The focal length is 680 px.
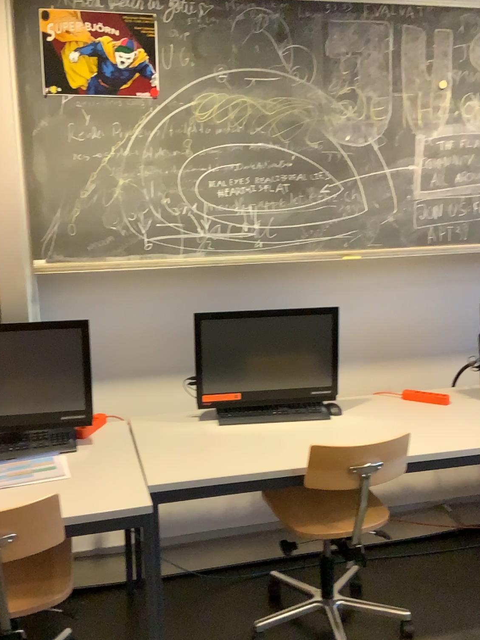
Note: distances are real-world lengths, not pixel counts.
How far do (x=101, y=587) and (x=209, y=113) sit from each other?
197 centimetres

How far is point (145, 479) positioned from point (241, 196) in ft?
3.88

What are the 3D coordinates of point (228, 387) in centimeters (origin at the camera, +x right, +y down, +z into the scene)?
(-5, 27, 269)

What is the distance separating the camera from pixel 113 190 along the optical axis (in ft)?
8.45

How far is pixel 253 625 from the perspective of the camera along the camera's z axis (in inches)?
98.5

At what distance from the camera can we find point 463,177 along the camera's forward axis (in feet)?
9.58

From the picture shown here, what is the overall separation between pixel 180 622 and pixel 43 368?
3.61 ft

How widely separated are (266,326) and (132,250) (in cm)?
60

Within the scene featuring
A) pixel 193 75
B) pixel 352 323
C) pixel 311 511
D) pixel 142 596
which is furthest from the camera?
pixel 352 323

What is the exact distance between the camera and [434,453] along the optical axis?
7.77 feet

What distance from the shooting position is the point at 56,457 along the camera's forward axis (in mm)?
2318

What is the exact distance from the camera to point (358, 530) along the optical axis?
94.7 inches

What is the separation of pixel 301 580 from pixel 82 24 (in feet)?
7.50

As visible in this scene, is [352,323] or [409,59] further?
[352,323]

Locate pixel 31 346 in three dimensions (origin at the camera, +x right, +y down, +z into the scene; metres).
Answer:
(-0.73, 0.09, 2.37)

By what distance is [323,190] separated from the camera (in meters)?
2.78

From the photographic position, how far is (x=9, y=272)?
8.26 feet

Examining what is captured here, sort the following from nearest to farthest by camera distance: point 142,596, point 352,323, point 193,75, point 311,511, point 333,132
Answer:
point 142,596
point 311,511
point 193,75
point 333,132
point 352,323

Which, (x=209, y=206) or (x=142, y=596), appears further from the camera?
(x=209, y=206)

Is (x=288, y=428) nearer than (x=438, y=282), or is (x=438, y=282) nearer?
(x=288, y=428)

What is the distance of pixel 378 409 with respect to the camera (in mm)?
2772

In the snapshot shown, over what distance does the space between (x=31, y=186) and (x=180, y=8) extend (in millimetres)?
874

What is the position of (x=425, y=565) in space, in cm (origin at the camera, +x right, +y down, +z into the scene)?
(80, 106, 294)
